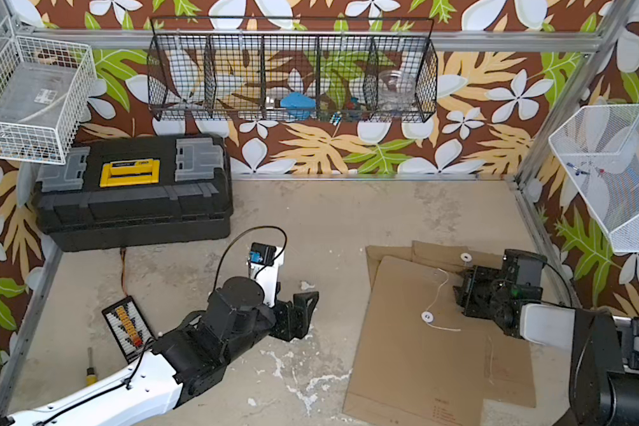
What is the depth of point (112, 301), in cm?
99.2
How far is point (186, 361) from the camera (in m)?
0.580
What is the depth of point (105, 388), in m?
0.506
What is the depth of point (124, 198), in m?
0.966
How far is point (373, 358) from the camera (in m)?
0.923
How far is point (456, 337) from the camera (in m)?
0.942
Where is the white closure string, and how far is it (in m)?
(428, 316), 0.965 m
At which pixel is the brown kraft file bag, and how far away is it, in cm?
(419, 369), 91.4 cm
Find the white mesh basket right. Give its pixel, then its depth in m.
(621, 157), 0.905 m
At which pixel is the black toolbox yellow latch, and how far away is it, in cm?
(128, 190), 97.7 cm
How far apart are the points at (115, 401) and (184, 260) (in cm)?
58.1
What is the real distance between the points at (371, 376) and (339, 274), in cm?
23.7
